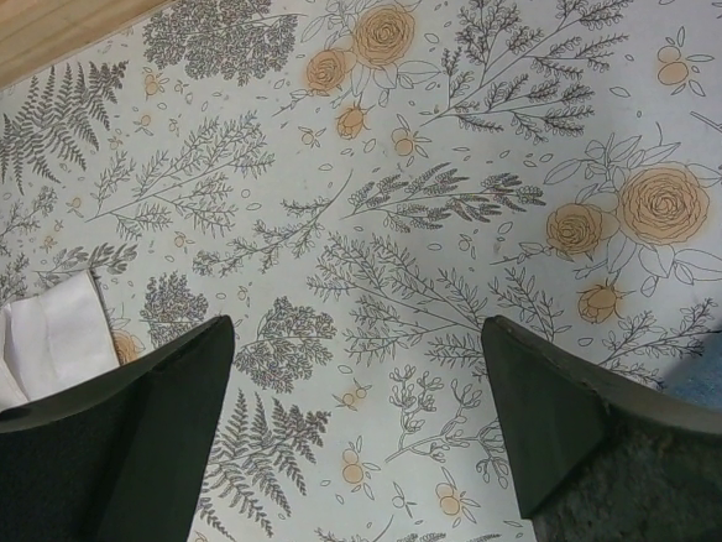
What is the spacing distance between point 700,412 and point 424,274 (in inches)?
7.88

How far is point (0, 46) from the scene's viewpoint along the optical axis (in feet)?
1.18

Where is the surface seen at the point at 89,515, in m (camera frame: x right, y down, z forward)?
(-0.041, 0.037, 0.072)

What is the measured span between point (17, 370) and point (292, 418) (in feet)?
0.81

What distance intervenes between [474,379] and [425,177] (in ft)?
0.38

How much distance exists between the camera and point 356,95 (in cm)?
29.4

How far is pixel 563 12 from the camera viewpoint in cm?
25.4

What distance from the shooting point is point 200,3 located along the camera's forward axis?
0.34m

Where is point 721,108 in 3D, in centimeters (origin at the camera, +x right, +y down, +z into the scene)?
(17.1, -7.7, 22.7)

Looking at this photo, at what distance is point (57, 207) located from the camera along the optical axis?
38.1 centimetres

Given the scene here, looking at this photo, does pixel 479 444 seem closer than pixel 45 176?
Yes

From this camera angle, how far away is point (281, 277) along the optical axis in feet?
1.00

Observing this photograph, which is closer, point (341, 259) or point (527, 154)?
point (527, 154)

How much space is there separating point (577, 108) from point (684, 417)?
0.710 ft

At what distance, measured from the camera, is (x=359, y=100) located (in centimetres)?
29.3

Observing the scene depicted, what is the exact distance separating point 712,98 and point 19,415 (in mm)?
289

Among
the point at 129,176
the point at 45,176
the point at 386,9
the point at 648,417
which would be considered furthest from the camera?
the point at 45,176

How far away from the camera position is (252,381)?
310mm

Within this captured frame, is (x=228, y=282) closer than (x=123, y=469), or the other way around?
(x=123, y=469)

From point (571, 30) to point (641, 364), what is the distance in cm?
17.5

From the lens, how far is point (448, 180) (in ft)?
0.89

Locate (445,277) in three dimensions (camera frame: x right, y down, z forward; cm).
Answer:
(4.7, 0.4, 27.0)

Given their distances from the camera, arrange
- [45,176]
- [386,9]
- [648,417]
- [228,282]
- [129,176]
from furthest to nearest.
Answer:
[45,176] → [129,176] → [228,282] → [386,9] → [648,417]
